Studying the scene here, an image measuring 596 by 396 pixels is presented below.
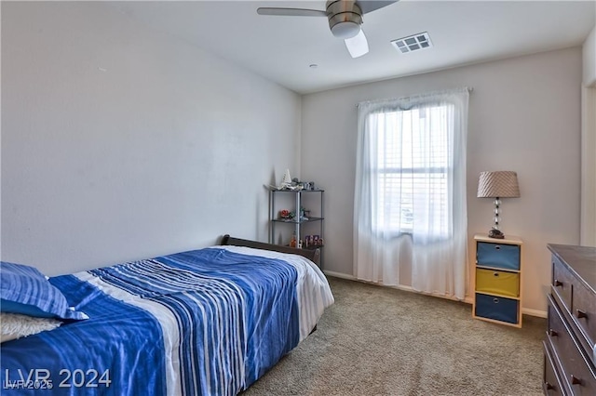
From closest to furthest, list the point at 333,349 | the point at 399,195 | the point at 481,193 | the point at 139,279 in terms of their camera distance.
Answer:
the point at 139,279
the point at 333,349
the point at 481,193
the point at 399,195

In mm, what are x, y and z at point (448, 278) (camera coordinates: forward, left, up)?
(3221, -1657, -887)

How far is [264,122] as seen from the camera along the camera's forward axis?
11.9 feet

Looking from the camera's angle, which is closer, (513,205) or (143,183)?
(143,183)

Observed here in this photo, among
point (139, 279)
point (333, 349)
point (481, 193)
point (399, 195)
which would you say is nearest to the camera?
point (139, 279)

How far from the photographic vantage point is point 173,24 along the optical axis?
2.40 meters

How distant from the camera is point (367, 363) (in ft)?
6.77

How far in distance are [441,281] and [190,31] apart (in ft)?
11.6

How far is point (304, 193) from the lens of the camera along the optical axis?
4.29 meters

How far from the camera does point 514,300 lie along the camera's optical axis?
104 inches

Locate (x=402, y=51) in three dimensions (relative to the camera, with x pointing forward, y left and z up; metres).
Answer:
(2.82, -1.01, 1.42)

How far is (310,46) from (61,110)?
6.69 ft

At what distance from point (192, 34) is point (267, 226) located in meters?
2.22

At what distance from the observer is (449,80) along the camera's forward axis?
127 inches

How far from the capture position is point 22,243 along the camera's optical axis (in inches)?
70.0

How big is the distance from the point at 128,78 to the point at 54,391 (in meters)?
2.11

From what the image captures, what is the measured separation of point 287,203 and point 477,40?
2.72 meters

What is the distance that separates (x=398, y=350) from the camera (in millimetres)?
2227

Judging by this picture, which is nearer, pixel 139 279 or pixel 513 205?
pixel 139 279

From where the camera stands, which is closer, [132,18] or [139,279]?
[139,279]

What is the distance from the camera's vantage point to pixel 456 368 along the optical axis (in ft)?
6.60

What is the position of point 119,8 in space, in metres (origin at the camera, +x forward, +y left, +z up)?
(2.19, 1.34, 1.42)

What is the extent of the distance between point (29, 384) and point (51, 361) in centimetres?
8
